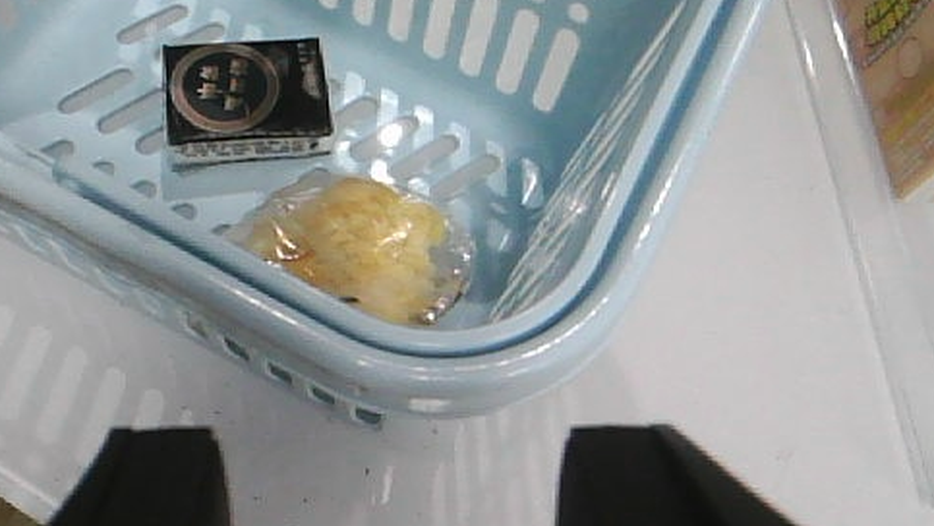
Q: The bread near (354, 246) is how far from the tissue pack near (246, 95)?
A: I'd say 10.3cm.
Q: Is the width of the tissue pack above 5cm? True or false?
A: True.
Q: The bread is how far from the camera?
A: 36.9cm, roughly.
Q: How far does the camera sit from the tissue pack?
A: I'd estimate 42.9cm.
